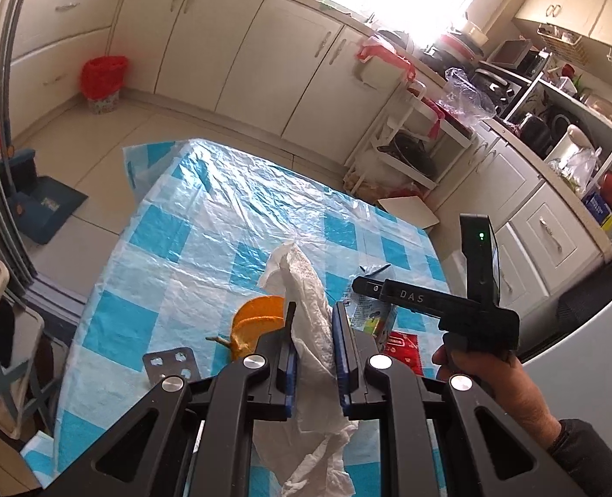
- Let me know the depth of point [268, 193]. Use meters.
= 0.376
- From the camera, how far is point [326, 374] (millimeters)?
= 92
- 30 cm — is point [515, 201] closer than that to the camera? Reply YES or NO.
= NO
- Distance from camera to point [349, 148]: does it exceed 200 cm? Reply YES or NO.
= NO
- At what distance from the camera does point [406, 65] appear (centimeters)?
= 86.9
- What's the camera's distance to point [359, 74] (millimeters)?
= 970
